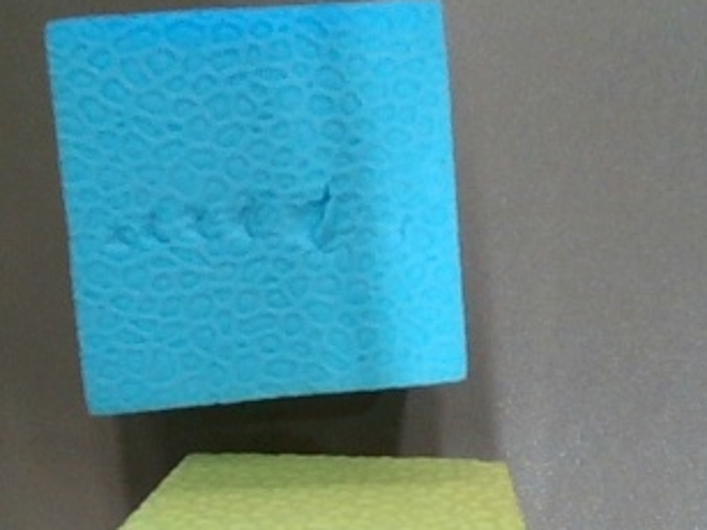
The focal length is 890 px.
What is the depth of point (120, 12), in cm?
19.1
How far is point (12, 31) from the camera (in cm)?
19.3
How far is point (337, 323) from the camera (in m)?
0.136
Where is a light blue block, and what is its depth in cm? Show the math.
Pixel: (256, 157)
Edge pixels: (243, 10), (278, 395)
Span in the image = √((278 − 243)² + (395 − 10)²) = 387 px
Actual span ≈ 5.8 cm
Depth = focal length × actual span ÷ span in the image = 890 × 5.8 ÷ 387 = 13.3 cm
